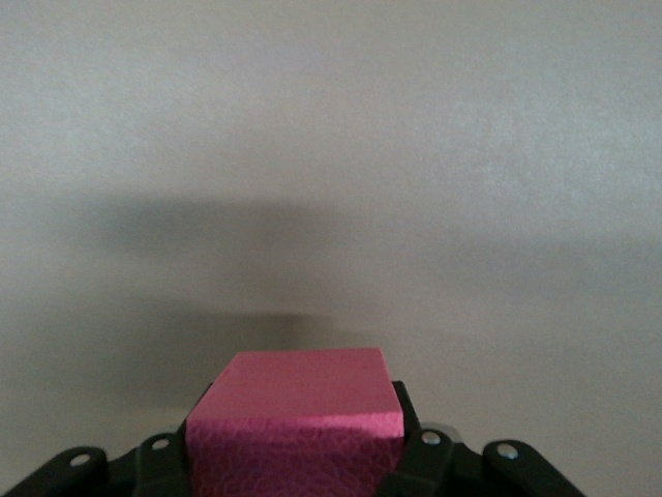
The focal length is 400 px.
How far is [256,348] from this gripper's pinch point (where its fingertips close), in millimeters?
83

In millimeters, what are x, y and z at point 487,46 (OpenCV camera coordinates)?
(79, -105, 204)

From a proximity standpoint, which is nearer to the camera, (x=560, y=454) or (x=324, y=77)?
(x=324, y=77)

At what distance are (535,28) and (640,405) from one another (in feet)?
0.707

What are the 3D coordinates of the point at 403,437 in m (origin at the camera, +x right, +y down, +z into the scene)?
(0.020, 0.054, 0.115)

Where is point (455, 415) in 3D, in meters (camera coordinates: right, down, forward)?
(0.072, 0.098, 0.236)

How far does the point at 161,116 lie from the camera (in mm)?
223

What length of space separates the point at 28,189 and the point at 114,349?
108 millimetres

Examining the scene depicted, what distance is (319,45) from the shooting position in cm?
21.1

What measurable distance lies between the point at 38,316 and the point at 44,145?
10.4 centimetres

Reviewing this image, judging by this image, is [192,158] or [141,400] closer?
[192,158]

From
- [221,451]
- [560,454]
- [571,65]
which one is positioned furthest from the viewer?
[560,454]

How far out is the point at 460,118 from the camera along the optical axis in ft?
0.692

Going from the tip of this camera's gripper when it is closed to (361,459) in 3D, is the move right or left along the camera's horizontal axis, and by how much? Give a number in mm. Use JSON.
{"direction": "right", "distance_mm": 18}

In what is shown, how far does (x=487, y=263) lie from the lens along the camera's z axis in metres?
0.221

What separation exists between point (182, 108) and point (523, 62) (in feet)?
0.602

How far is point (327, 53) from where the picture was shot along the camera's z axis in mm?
211

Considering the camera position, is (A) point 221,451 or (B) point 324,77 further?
(B) point 324,77

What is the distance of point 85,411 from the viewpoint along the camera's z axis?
25.0 centimetres

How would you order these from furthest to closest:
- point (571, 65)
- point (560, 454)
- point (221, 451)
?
point (560, 454) → point (571, 65) → point (221, 451)

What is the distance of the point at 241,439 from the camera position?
10.7cm

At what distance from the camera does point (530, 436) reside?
9.23 inches

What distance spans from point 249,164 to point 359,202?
0.065 metres

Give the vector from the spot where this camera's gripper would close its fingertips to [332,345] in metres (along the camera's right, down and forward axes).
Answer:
(0.010, -0.004, 0.071)

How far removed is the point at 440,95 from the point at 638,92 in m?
0.100

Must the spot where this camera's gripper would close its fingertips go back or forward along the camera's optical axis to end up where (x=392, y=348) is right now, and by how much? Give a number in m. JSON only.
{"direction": "forward", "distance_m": 0.069}

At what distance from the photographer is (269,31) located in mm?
212
